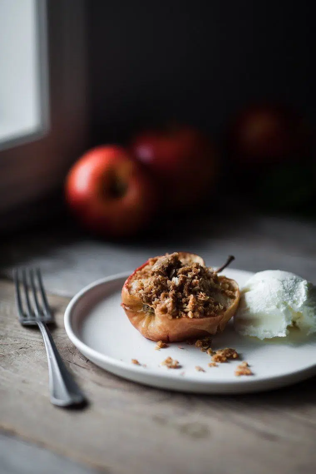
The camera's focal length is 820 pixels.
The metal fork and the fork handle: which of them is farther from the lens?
the metal fork

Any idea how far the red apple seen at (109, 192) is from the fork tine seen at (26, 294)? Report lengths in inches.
~6.7 in

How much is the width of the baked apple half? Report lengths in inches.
~2.8 in

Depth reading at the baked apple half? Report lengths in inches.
~19.5 in

